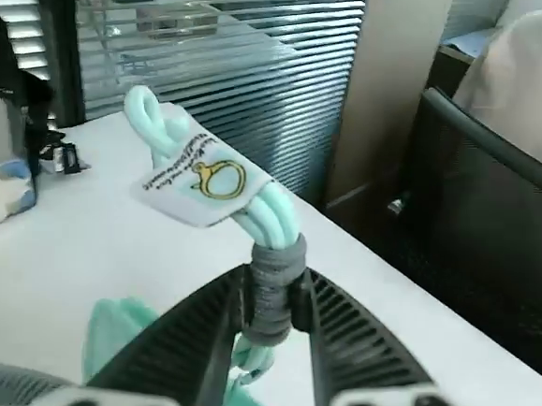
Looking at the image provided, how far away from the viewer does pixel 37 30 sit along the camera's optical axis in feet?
2.035

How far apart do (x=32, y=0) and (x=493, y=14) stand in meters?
1.668

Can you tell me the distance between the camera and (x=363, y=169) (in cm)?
140.6

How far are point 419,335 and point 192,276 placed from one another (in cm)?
27.9

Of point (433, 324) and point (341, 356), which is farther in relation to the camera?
point (433, 324)

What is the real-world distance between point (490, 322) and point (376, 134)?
2.496ft

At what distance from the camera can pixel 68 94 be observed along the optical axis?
0.684m

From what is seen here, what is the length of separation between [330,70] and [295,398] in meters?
0.905

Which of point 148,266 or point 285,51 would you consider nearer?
point 148,266

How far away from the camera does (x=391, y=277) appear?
0.552m

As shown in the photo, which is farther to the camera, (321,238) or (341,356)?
(321,238)

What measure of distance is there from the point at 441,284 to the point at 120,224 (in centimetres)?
57.5

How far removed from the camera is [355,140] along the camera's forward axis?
50.48 inches

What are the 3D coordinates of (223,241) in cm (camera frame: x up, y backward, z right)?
(-5.2, -56.0, -6.3)

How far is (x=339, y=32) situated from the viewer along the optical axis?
106.6cm

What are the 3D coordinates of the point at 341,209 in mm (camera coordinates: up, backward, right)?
(-21, -1436, 241)

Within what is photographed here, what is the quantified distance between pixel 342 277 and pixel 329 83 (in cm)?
74.5

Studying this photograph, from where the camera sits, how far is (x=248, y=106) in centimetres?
100.8

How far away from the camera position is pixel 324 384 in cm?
8.7

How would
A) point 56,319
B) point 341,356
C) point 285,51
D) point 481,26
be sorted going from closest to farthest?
1. point 341,356
2. point 56,319
3. point 285,51
4. point 481,26

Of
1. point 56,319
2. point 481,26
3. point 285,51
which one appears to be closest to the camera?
point 56,319

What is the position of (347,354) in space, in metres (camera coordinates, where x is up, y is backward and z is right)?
(-0.035, -0.096, 0.018)

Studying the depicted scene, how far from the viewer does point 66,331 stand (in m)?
0.436
